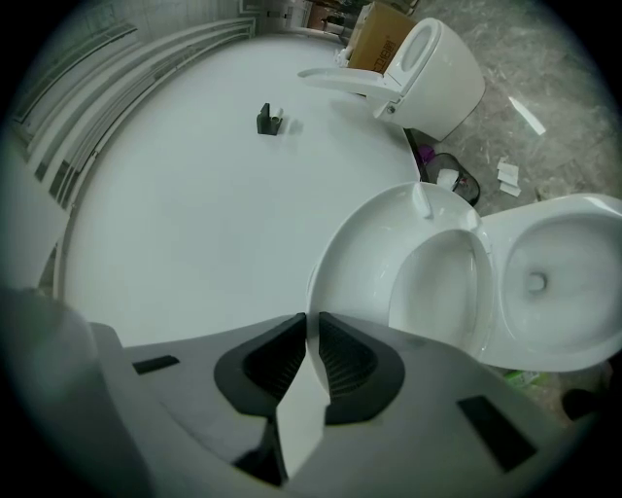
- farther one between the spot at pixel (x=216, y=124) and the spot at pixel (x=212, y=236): the spot at pixel (x=216, y=124)
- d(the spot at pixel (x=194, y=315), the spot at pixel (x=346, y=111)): 1498 mm
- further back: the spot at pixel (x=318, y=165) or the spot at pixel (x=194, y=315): the spot at pixel (x=318, y=165)
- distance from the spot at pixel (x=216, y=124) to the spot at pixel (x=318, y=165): 697 mm
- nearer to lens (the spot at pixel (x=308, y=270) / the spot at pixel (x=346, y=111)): the spot at pixel (x=308, y=270)
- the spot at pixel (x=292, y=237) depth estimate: 569 mm
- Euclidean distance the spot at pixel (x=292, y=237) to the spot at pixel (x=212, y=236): 320 mm
